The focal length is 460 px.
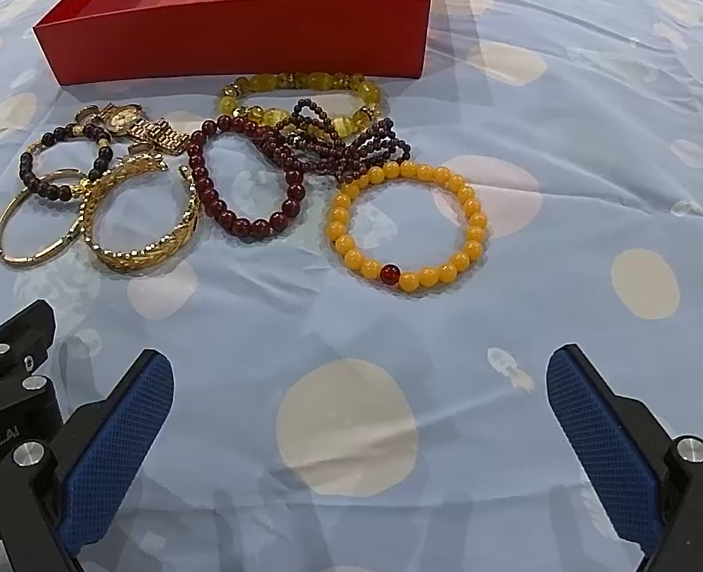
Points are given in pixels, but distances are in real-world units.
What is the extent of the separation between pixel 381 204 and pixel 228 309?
0.076 meters

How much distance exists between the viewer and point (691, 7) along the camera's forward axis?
12.31 inches

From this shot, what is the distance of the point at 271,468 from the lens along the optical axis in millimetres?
140

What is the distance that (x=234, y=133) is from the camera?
21.4cm

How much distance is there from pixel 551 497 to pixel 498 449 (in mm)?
25

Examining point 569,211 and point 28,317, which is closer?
point 28,317

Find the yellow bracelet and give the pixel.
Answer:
(303, 98)

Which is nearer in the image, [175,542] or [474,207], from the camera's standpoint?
[175,542]

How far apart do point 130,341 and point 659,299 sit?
0.212m

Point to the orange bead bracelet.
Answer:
(407, 225)

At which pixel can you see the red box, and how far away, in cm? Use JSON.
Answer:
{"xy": [239, 42], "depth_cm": 21.8}

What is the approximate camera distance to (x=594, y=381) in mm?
90

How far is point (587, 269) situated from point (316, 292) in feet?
0.357

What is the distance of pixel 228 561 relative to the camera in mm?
124

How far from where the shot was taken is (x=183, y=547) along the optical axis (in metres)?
0.126

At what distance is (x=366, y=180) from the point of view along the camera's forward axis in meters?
0.194

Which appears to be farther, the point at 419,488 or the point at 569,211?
the point at 569,211

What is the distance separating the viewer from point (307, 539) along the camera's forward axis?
128 millimetres

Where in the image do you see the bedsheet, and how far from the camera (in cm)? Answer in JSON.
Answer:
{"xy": [621, 113], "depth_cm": 22.0}

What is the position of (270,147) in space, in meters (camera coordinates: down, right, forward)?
(-0.061, -0.037, 0.200)

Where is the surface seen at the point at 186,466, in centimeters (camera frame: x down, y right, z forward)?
(6.1, -5.4, 14.0)
